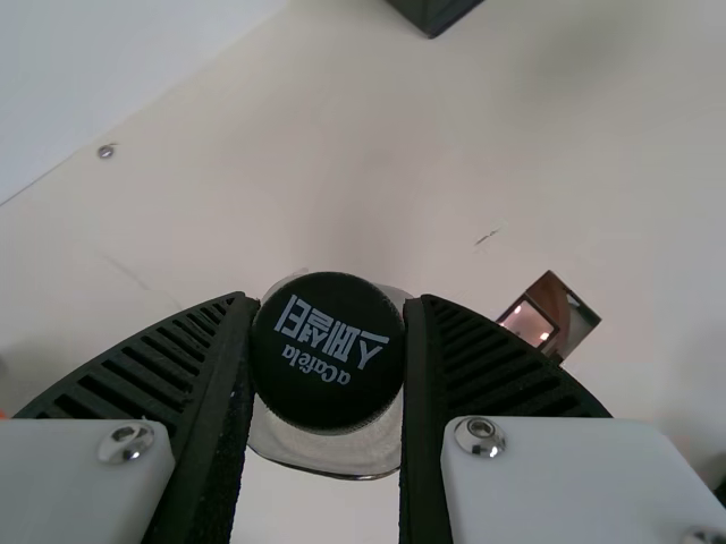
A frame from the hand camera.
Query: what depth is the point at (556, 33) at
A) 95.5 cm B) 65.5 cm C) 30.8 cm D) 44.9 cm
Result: D
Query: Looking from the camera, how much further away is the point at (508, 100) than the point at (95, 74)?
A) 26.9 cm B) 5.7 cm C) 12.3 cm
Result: B
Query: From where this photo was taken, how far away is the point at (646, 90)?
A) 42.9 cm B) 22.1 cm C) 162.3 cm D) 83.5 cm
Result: A
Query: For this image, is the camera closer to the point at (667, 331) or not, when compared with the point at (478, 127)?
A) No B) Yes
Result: B
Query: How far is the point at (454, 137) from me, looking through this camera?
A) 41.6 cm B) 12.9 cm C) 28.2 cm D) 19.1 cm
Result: A
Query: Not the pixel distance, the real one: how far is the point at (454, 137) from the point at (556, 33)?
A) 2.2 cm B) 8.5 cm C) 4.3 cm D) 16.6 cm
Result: D
